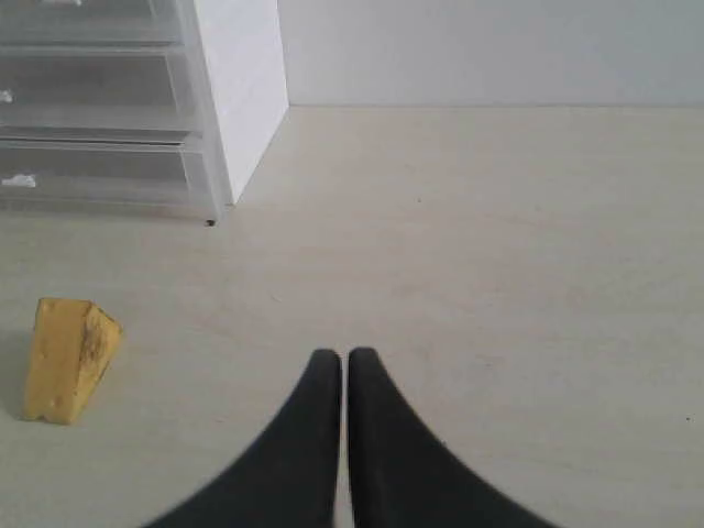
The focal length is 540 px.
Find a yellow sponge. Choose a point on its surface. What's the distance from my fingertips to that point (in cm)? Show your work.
Where the fingertips would meet: at (348, 384), depth ~ 12.0 cm
Yellow sponge: at (69, 359), depth ~ 31.9 cm
Forward = object depth - fingertip depth = 31.9 - 12.0 = 19.9 cm
Right of the fingertips ~ -16.3 cm
Down from the fingertips ~ 3.7 cm
Straight-line distance = sqrt(forward**2 + right**2 + down**2) = sqrt(19.9**2 + (-16.3)**2 + 3.7**2) = 26.0 cm
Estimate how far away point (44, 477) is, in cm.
28.5
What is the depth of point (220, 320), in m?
0.373
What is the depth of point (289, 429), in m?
0.082
